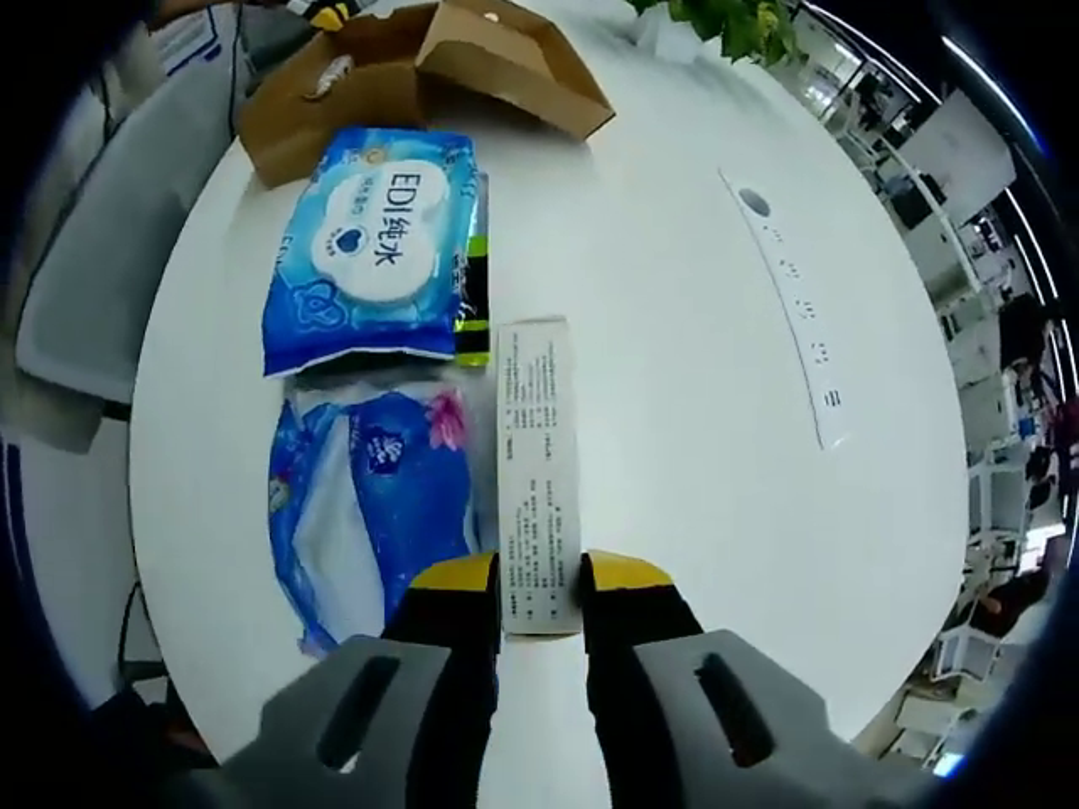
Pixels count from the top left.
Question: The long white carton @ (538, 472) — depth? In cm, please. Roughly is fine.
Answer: approximately 12 cm

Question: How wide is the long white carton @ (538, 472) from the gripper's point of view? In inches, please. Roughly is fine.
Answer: approximately 1 in

